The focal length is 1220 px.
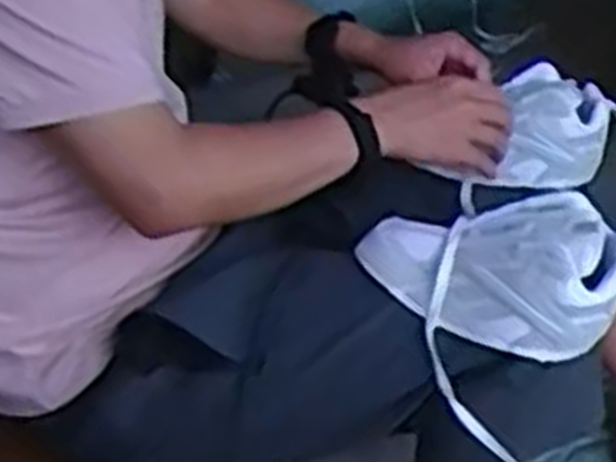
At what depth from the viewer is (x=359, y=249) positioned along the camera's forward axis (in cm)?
132.1

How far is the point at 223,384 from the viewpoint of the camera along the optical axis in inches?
55.82

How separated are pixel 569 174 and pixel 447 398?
1.316 ft

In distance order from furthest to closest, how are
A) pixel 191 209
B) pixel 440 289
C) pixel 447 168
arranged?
pixel 447 168
pixel 191 209
pixel 440 289

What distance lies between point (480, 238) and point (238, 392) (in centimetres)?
34.8

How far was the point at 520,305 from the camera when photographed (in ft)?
3.87

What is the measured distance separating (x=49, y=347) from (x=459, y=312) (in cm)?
57.0

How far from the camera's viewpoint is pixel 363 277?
1.31m

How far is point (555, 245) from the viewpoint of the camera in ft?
3.76

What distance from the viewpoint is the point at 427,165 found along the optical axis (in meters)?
1.49

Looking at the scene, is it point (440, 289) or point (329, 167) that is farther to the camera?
point (329, 167)

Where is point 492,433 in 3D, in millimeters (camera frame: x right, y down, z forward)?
(196, 214, 1294)

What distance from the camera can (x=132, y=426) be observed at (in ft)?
4.81

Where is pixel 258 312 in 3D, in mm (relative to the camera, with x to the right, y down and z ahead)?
(-57, 94, 1428)

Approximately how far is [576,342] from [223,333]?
1.422 feet

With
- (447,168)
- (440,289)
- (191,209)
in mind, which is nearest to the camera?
(440,289)

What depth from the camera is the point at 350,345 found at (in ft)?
4.25

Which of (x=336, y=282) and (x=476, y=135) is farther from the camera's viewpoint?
(x=476, y=135)

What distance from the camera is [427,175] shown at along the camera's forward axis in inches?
59.74

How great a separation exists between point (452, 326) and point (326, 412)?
0.811ft

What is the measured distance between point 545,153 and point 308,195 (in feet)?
1.00

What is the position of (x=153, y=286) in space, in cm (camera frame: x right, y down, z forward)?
(-19.6, 7.0, 158.4)

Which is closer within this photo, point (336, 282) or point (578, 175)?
point (336, 282)
